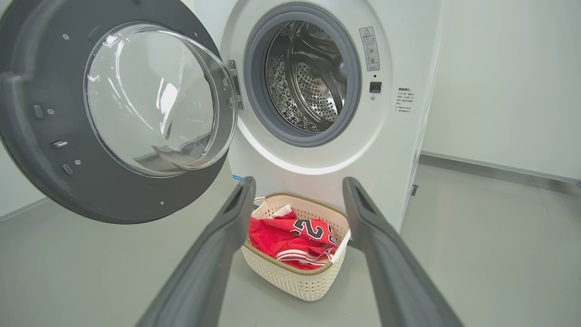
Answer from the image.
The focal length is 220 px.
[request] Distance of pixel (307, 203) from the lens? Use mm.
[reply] 692 mm
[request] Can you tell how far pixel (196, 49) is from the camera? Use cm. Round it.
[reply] 47 cm
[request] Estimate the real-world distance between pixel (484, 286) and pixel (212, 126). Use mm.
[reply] 812 mm
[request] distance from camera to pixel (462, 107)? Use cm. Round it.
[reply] 91 cm
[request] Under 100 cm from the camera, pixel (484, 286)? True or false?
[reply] true
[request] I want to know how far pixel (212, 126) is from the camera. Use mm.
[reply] 538 mm
